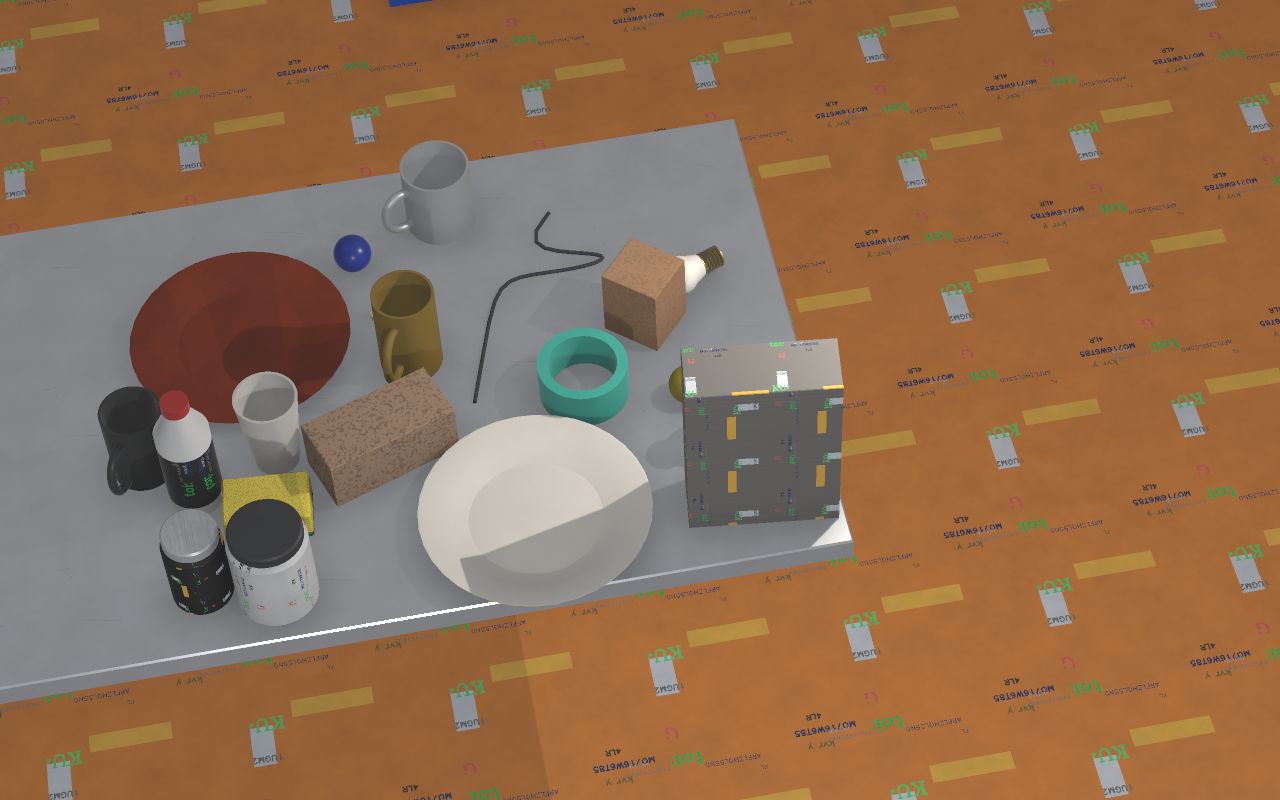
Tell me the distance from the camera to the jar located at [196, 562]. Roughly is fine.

About 3.0 m

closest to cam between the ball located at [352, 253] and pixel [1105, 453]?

The ball located at [352, 253]

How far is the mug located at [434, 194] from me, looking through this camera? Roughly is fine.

About 3.3 m

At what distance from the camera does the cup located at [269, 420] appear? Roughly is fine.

About 3.1 m

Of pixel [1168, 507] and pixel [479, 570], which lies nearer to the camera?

Pixel [479, 570]

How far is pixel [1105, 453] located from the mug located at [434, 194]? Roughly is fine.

About 1.4 m

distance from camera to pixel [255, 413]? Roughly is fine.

About 3.2 m

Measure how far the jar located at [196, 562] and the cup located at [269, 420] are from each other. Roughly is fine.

About 0.2 m

